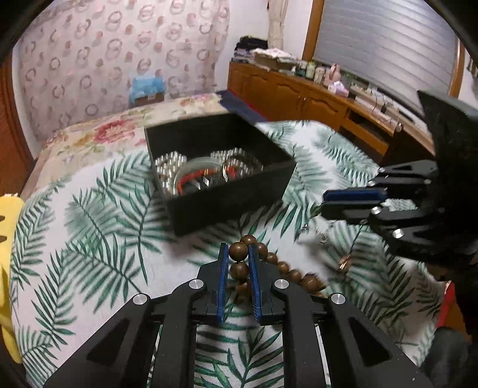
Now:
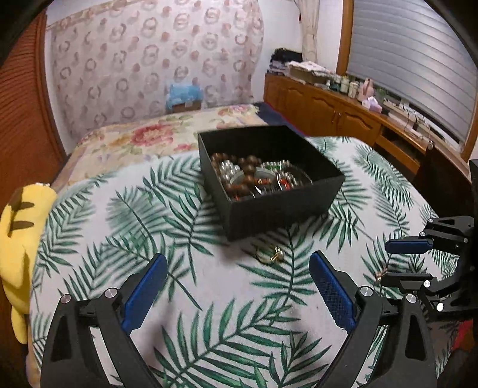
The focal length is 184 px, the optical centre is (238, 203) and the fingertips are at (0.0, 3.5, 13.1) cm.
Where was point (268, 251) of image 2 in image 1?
[217, 244]
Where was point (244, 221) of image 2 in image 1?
[189, 216]
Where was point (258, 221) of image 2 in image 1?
[205, 214]
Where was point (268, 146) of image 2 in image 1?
[218, 135]
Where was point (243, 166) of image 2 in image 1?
[190, 158]
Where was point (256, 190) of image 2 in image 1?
[202, 181]
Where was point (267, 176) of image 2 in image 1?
[214, 166]
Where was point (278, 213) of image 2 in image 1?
[226, 204]
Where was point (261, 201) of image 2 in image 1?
[204, 194]
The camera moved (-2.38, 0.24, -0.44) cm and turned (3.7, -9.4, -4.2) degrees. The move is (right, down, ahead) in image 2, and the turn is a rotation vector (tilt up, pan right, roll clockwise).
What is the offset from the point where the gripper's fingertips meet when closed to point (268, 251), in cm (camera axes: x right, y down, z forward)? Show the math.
Same point in image 1: (217, 244)
Lens distortion: too large to triangulate
Estimated depth ≈ 16.7 cm
Right of the camera ≈ 2.8 cm
Down from the camera ≈ 4.5 cm
Offset = (right, down, depth) - fingertips = (2.8, 4.5, 16.7) - (0.0, 3.5, 13.1) = (2.8, 1.0, 3.6) cm
Between the fingers? no
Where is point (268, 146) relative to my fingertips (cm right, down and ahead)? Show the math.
Same point in image 1: (218, 135)
Lens distortion: too large to triangulate
Estimated depth ≈ 25.2 cm
Right of the camera ≈ 4.2 cm
Down from the camera ≈ -8.1 cm
Offset = (right, down, depth) - fingertips = (4.2, -8.1, 25.2) - (0.0, 3.5, 13.1) = (4.2, -11.6, 12.1) cm
Between the fingers? no
